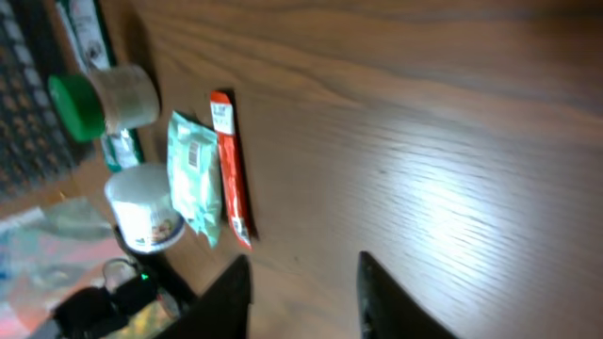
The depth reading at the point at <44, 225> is 36.7 inches.
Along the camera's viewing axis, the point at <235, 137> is 10.4 inches out.
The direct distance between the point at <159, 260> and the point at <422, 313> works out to 25.0 inches.
